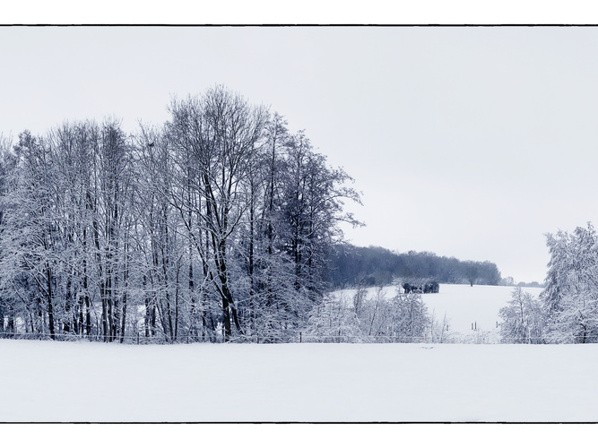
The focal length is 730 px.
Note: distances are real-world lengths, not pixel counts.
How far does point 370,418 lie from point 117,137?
12.5m

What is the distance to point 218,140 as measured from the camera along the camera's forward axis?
18020mm

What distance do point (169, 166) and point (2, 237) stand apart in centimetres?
670

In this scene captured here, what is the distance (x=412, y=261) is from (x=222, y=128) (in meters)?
8.69

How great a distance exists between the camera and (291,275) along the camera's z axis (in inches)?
784

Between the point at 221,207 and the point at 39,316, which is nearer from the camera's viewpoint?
the point at 221,207

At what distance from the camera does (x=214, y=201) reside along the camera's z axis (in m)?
18.4

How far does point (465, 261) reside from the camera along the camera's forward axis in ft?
74.8

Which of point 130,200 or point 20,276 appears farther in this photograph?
point 20,276

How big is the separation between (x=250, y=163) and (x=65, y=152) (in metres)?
5.05

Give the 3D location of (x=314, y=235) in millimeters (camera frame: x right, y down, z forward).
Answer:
(498, 322, 20931)

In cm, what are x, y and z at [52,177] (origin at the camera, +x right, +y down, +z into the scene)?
(-656, -125, 2047)

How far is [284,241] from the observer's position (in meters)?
20.7

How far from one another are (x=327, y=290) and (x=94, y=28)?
1224 cm

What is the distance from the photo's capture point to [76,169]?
19.7m

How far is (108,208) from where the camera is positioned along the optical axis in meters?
19.3

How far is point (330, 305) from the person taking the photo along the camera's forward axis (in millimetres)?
20067

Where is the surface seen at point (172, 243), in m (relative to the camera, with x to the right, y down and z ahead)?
(-3.09, 0.48, 18.65)

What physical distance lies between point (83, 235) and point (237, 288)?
13.9ft

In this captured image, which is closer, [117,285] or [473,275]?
[117,285]

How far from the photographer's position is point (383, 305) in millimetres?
27416
